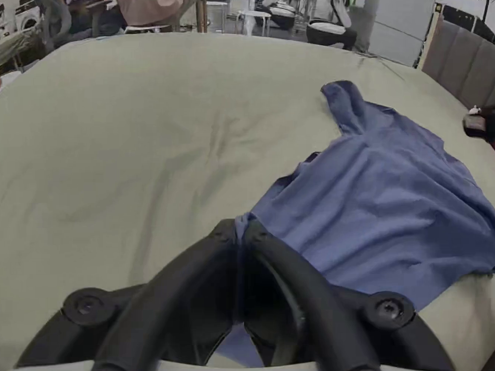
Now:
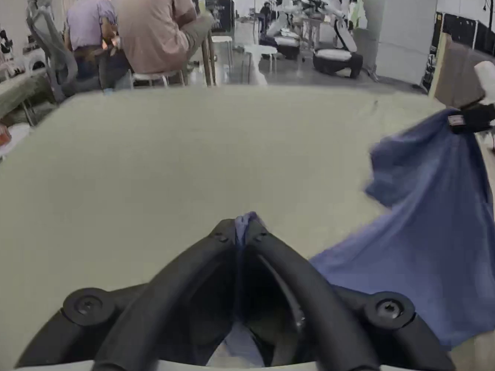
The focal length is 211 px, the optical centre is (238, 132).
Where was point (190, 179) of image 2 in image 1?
[176, 93]
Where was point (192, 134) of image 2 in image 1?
[181, 64]
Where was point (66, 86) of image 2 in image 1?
[58, 39]
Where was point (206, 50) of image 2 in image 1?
[200, 14]
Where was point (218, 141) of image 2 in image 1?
[206, 69]
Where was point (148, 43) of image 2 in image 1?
out of view
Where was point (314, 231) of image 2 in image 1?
[295, 139]
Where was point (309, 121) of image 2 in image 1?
[296, 63]
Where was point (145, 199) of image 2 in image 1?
[129, 108]
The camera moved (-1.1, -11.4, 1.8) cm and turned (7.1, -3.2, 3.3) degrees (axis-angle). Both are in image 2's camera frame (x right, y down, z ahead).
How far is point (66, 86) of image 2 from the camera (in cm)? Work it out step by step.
Same point in image 1: (58, 39)
Lens distortion: too large to triangulate
Estimated depth ≈ 109.4 cm
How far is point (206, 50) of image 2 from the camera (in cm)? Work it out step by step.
Same point in image 1: (200, 14)
Lens distortion: too large to triangulate
Estimated depth ≈ 164.2 cm
